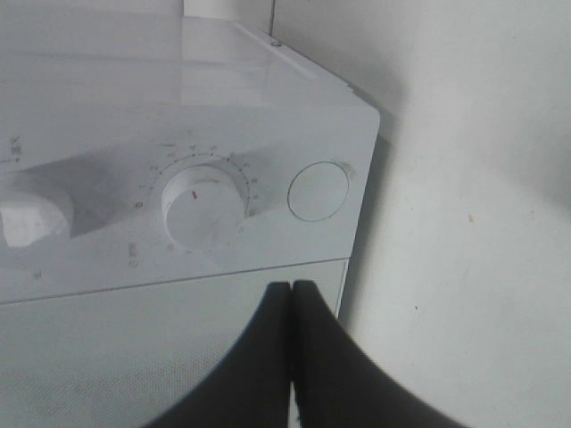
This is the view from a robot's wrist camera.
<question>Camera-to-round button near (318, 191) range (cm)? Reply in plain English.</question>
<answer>Close to 23.4cm.</answer>
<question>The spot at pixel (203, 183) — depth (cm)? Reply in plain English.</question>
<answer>19.7cm.</answer>
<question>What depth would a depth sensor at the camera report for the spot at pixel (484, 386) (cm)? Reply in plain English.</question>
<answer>Depth: 18.0cm.</answer>
